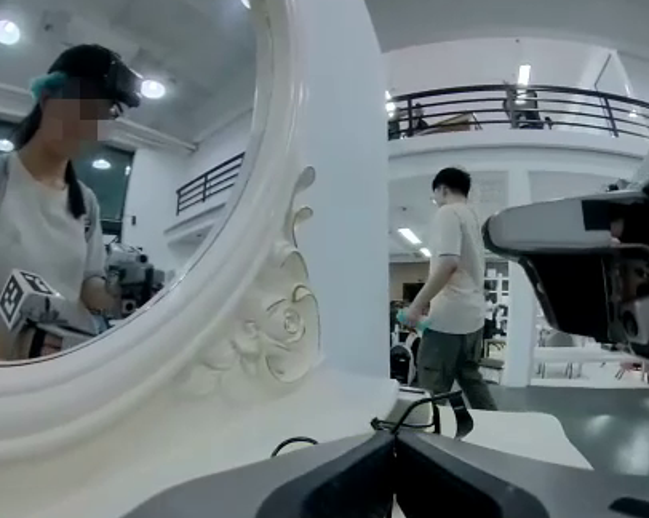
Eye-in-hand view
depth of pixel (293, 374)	30.7 centimeters
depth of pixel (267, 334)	27.8 centimeters
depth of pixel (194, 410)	19.7 centimeters
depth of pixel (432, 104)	310.0 centimeters
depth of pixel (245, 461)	19.3 centimeters
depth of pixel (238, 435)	21.6 centimeters
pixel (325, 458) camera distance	6.9 centimeters
